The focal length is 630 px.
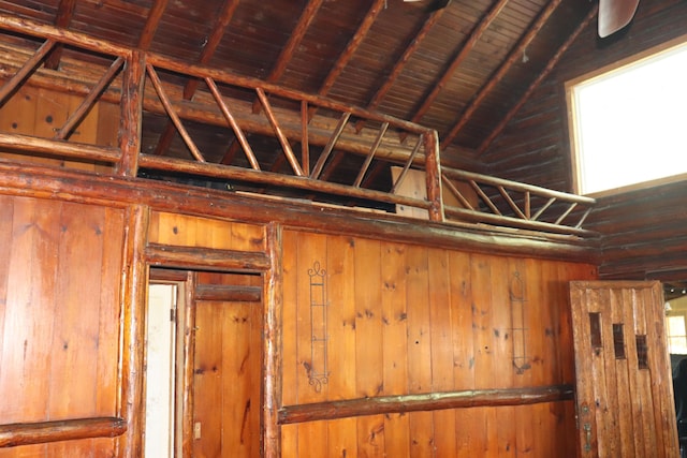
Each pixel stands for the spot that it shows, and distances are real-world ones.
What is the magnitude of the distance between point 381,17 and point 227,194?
3.35 metres

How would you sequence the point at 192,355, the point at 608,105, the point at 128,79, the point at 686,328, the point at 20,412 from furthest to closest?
1. the point at 686,328
2. the point at 608,105
3. the point at 192,355
4. the point at 128,79
5. the point at 20,412

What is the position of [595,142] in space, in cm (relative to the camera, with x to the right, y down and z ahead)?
(329, -114, 818)

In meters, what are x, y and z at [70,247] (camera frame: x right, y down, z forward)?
(-1.72, 0.11, 3.93)

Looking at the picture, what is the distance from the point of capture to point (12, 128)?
5.67 metres

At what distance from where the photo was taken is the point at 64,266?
3898 mm

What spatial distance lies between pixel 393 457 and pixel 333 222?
2022mm

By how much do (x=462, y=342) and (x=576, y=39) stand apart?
4.90 meters

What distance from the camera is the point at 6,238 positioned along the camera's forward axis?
12.2 ft

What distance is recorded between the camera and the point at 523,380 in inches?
252

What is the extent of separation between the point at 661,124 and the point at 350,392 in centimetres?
502

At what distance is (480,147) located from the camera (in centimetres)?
941

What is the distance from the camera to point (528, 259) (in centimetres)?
677

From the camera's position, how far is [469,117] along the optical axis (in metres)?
8.62

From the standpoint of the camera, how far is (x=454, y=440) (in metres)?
5.68

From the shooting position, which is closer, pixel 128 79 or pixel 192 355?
pixel 128 79

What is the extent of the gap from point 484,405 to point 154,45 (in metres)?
4.81

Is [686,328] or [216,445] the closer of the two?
[216,445]

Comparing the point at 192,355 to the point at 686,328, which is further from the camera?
the point at 686,328

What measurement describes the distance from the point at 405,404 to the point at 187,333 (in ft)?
6.68

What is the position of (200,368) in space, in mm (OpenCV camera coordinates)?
(-1319, 1285, 5758)

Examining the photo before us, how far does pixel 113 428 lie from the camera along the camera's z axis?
12.6 feet

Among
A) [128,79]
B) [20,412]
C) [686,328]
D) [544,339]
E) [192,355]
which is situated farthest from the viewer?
[686,328]
